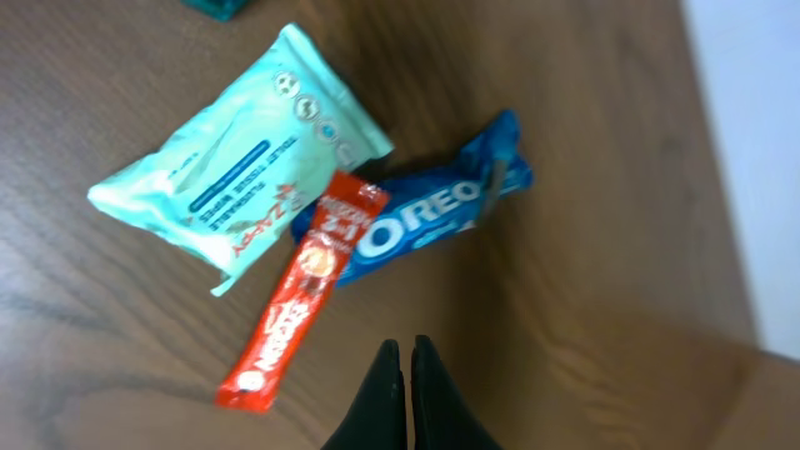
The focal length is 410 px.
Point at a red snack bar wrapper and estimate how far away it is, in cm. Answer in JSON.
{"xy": [354, 200], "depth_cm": 21.7}
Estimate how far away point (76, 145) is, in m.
0.184
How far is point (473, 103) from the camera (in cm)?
29.1
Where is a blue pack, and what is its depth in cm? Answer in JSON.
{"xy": [431, 210], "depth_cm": 24.8}
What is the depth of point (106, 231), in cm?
19.6
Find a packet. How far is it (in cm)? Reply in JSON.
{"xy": [215, 193], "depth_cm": 19.0}
